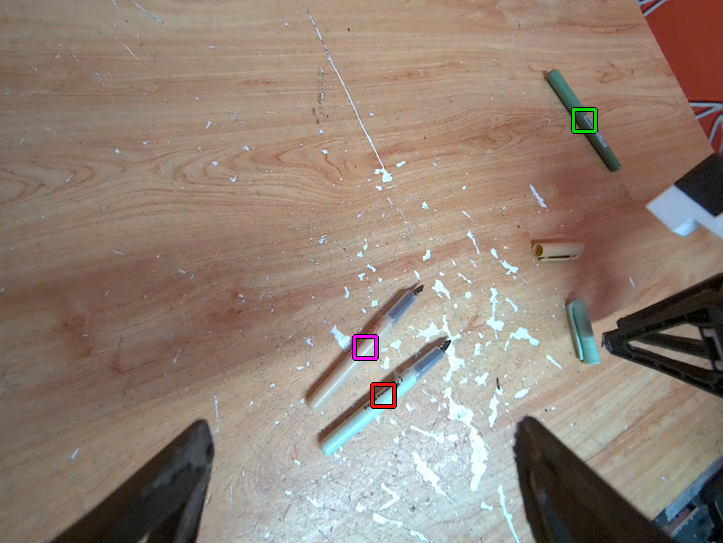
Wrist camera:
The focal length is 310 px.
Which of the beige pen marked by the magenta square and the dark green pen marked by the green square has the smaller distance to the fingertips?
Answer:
The beige pen.
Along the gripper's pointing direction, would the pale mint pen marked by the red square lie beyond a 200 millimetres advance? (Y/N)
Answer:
N.
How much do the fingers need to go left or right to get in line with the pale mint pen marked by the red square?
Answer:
Right by 19 millimetres.
